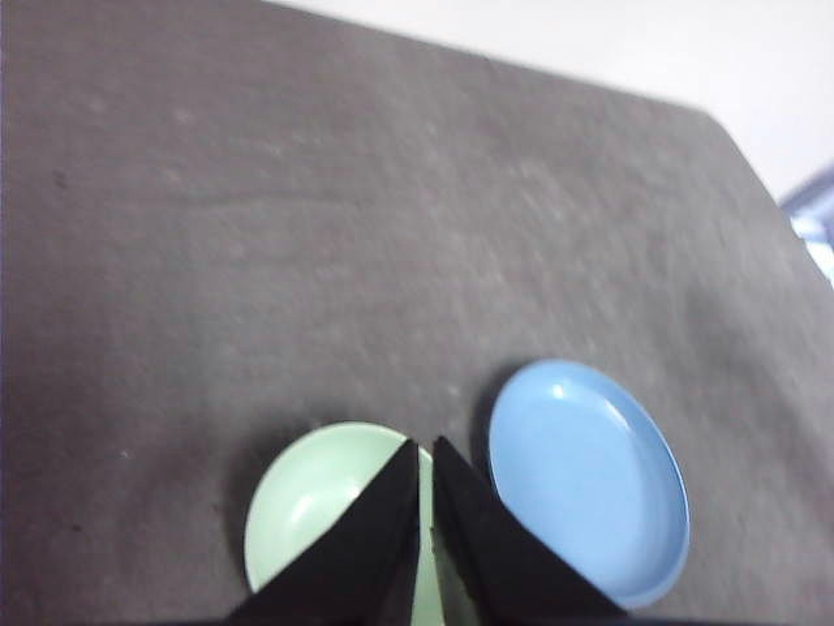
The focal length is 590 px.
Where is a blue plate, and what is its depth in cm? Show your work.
Position in the image: (587, 472)
Endpoints: (504, 387), (682, 565)
Size in pixels = sqrt((682 - 504)^2 + (565 - 387)^2) = 252 px
Actual size: about 20.0 cm
Distance from the camera = focal length * actual size / size in pixels = 590 * 20.0 / 252 = 46.8 cm
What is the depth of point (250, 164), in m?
0.517
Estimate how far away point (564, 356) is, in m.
0.581
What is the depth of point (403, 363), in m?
0.484
